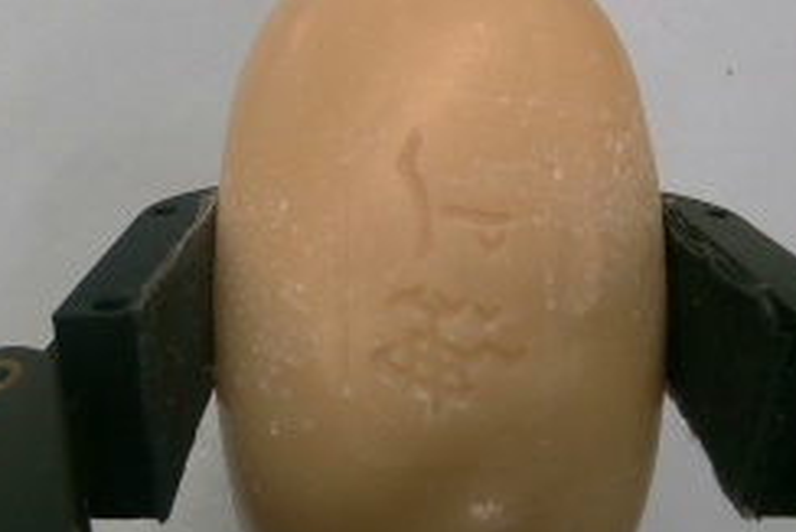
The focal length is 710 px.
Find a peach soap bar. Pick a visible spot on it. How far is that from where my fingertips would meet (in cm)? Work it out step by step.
Where the fingertips would meet: pixel (419, 227), depth ≈ 10.8 cm
Peach soap bar: pixel (442, 282), depth ≈ 7.7 cm
Forward = object depth - fingertip depth = 7.7 - 10.8 = -3.1 cm
Right of the fingertips ≈ 0.1 cm
Down from the fingertips ≈ 0.7 cm
Total distance = √(forward² + right² + down²) = √((-3.1)² + 0.1² + 0.7²) = 3.2 cm
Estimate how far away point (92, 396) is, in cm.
7.2
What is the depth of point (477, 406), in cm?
7.7
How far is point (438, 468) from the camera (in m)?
0.077
